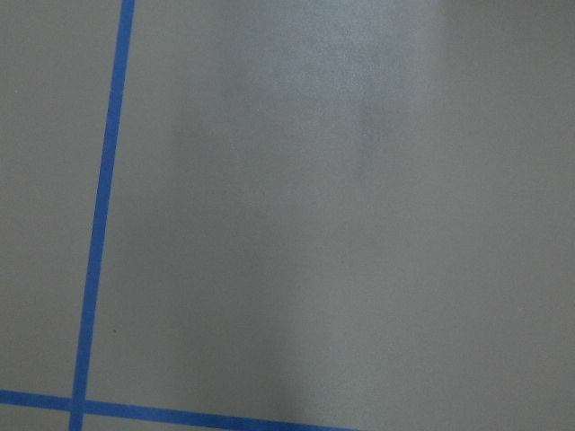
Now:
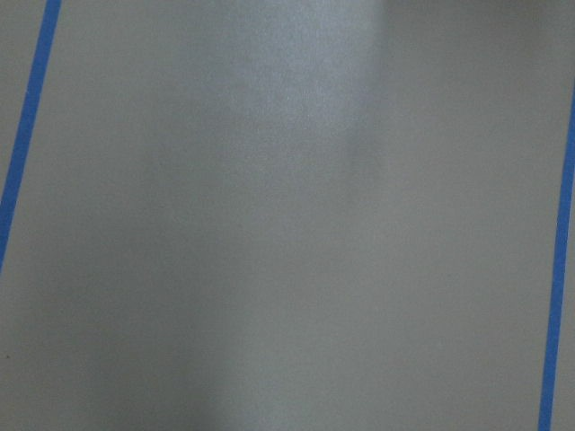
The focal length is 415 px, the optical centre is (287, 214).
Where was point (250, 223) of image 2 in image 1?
[323, 200]
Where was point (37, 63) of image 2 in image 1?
[118, 62]
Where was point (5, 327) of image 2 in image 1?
[109, 305]
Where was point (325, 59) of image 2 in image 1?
[389, 33]
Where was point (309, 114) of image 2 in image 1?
[376, 89]
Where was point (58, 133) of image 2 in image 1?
[142, 126]
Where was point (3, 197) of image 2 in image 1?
[98, 189]
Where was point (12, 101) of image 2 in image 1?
[99, 100]
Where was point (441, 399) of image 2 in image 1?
[523, 365]
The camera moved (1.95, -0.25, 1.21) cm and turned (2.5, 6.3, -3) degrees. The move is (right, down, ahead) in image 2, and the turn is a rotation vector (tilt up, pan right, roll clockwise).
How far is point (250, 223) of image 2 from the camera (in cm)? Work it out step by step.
In image 1: (323, 200)
Lens distortion: small
Without the rotation = (323, 200) rotated by (-2.5, -6.3, 3) degrees = (277, 219)
Disparity in x = 277 - 250 = 27 px
Pixels from centre = 277 - 287 = -10 px
Depth = (focal length * move right - pixels from centre * move ahead) / disparity = (415 * 1.95 - (-10) * 1.21) / 27 = (809.25 - (-12.1)) / 27 = 821.35 / 27 = 30.4 cm
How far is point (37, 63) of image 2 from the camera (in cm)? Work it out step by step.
In image 1: (118, 62)
Lens distortion: small
Without the rotation = (118, 62) rotated by (-2.5, -6.3, 3) degrees = (74, 65)
Disparity in x = 74 - 37 = 37 px
Pixels from centre = 74 - 287 = -213 px
Depth = (focal length * move right - pixels from centre * move ahead) / disparity = (415 * 1.95 - (-213) * 1.21) / 37 = (809.25 - (-257.73)) / 37 = 1066.98 / 37 = 28.8 cm
